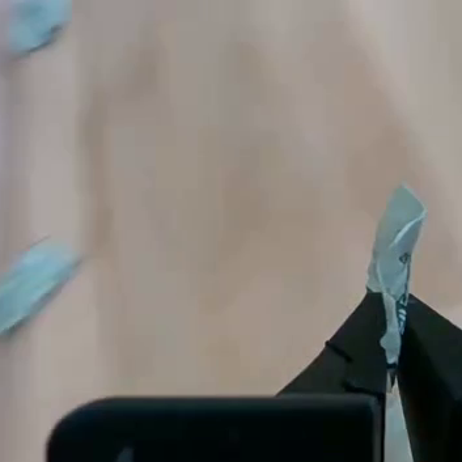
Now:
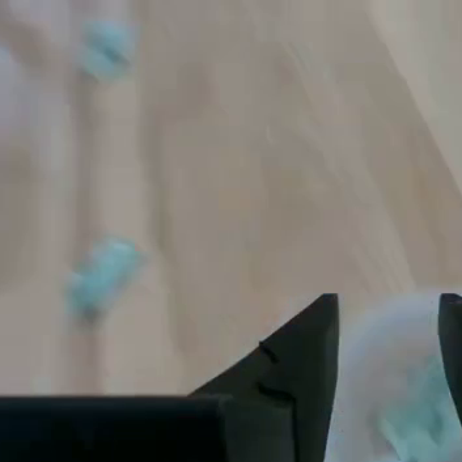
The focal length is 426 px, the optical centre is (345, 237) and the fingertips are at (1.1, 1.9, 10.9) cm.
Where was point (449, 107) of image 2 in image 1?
[430, 107]
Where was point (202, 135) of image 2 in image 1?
[150, 127]
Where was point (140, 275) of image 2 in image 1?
[71, 285]
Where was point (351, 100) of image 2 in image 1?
[322, 96]
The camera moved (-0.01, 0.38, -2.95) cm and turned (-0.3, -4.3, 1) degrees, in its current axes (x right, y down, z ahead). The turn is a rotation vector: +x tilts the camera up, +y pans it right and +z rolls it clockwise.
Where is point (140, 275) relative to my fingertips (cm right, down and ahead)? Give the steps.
Match in image 1: (71, 285)
Lens distortion: small
With the camera's turn undone = (71, 285) rotated by (0.3, 4.3, -1) degrees = (115, 285)
Parallax in x = 115 - 140 = -25 px
Pixels from centre = 115 - 345 = -230 px
Depth = (focal length × move right - pixels from centre × move ahead) / parallax = (426 × (-0.01) - (-230) × (-2.95)) / (-25) = (-4.26 - 678.5) / (-25) = -682.76 / (-25) = 27.3 cm
Right of the camera = (x - centre x) × depth / focal length = (140 - 345) × 27.3 / 426 = -13.1 cm
Down from the camera = (y - centre y) × depth / focal length = (275 - 237) × 27.3 / 426 = 2.4 cm
Offset = (right, down, depth) - fingertips = (-13.1, 2.4, 27.3) - (1.1, 1.9, 10.9) = (-14.2, 0.5, 16.4) cm
Between the fingers? no
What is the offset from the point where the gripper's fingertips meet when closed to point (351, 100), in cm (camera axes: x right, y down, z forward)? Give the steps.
Match in image 1: (322, 96)
Lens distortion: small
With the camera's turn undone = (322, 96) rotated by (0.3, 4.3, -1) degrees = (352, 94)
Parallax in y = 94 - 100 = -6 px, too small to triangulate
Estimated depth ≈ 30.4 cm
Right of the camera = (x - centre x) × depth / focal length = (351 - 345) × 30.4 / 426 = 0.4 cm
Down from the camera = (y - centre y) × depth / focal length = (100 - 237) × 30.4 / 426 = -9.8 cm
Offset = (right, down, depth) - fingertips = (0.4, -9.8, 30.4) - (1.1, 1.9, 10.9) = (-0.7, -11.7, 19.5) cm
Between the fingers? no
